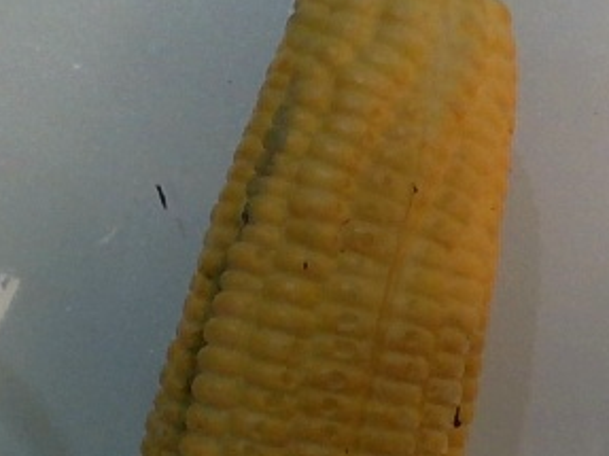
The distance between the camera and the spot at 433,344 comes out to 12 centimetres.
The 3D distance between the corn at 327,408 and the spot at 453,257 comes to 3 centimetres.
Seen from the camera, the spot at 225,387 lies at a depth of 12 centimetres.
